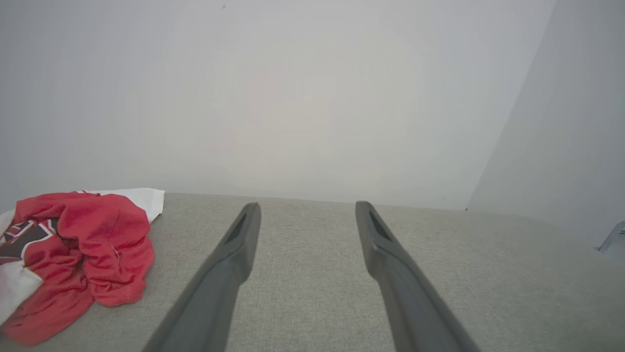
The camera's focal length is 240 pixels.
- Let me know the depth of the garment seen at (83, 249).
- About 0.220m
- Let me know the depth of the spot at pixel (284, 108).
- About 0.569m
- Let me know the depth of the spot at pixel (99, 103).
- About 0.506m
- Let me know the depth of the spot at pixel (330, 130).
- About 0.609m
